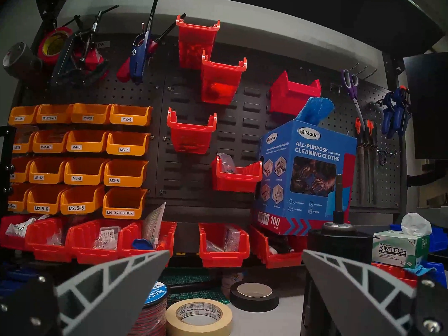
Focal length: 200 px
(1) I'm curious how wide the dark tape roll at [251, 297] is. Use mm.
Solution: 103
